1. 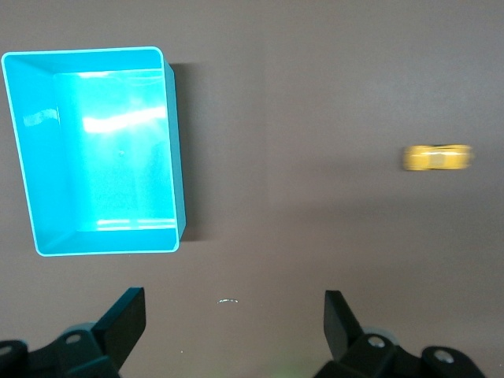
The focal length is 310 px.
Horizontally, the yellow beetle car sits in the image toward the right.
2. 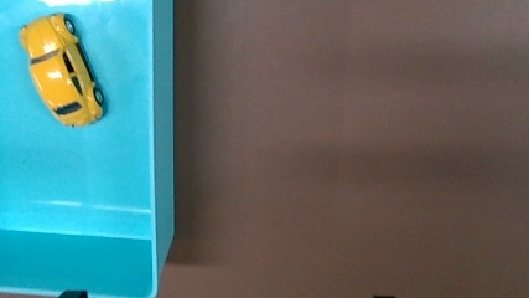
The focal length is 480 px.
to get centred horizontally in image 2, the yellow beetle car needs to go right.
